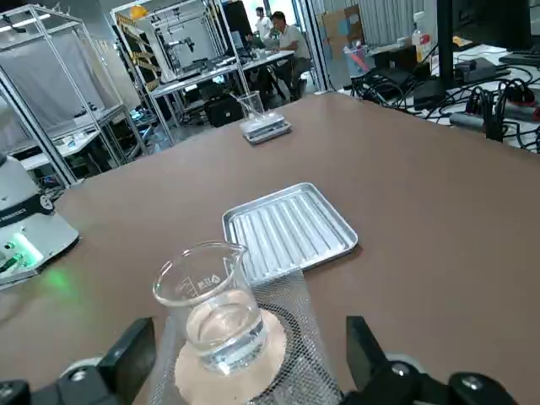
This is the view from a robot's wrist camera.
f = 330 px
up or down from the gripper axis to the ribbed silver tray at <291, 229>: down
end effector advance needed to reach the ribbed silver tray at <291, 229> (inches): 16
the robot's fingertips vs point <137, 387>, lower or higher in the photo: higher
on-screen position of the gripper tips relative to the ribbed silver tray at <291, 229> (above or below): below
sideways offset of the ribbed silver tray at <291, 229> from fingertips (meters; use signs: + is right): 0.04
